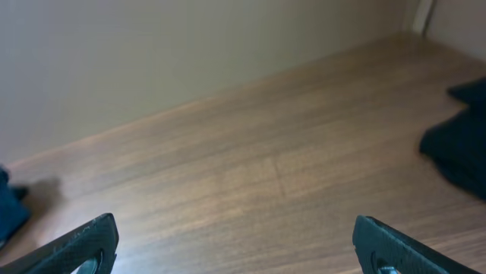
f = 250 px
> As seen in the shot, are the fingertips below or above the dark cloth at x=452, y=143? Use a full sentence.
The fingertips appear below the dark cloth at x=452, y=143 in the shot.
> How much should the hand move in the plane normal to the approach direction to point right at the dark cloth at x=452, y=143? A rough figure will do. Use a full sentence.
The sideways and vertical offset from the gripper's axis to the dark cloth at x=452, y=143 is 0.33 metres right and 0.10 metres down.
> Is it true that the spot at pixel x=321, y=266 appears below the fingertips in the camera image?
Yes.
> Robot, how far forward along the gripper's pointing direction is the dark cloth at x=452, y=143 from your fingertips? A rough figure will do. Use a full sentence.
Projected onto the approach axis, the distance from the fingertips to the dark cloth at x=452, y=143 comes to 0.27 metres.
